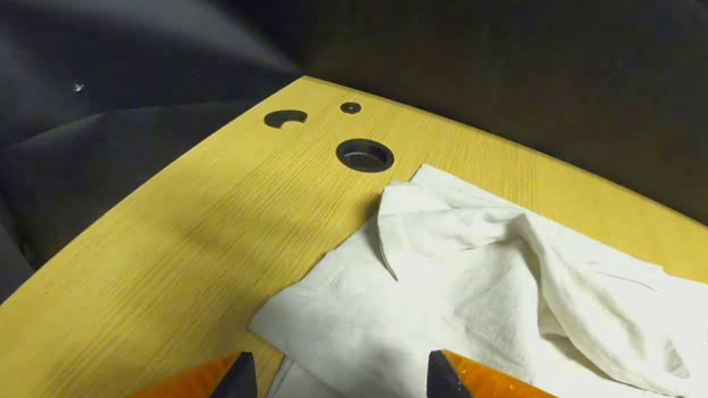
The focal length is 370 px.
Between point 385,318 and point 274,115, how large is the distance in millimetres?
262

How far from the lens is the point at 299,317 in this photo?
0.19m

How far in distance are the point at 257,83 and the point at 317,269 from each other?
32.9 centimetres

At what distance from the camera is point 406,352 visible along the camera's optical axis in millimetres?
177

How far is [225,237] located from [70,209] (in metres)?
0.38

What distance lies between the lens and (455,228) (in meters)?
0.23

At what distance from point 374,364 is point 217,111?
418 millimetres

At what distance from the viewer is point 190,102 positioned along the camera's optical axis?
0.44 metres

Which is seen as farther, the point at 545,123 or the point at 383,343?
the point at 545,123

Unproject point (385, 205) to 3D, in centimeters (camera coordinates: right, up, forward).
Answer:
(2.1, -0.5, 23.7)

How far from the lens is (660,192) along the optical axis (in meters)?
0.32

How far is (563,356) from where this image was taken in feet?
0.58

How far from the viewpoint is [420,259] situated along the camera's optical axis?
224mm

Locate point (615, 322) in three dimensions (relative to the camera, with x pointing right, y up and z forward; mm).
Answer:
(173, -93, 184)

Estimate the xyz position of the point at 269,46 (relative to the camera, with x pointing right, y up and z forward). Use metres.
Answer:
(-0.101, 0.210, 0.398)

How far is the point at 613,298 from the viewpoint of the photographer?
0.19 metres

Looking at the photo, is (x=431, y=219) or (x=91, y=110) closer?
(x=431, y=219)

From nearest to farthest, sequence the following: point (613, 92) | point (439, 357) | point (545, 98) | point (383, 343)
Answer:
point (439, 357), point (383, 343), point (613, 92), point (545, 98)

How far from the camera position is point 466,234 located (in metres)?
0.22

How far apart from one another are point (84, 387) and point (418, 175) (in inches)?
11.68

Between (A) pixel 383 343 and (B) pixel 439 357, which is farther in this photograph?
(A) pixel 383 343

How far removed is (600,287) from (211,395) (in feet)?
0.74

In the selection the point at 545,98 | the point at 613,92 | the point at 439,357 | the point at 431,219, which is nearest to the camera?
the point at 439,357
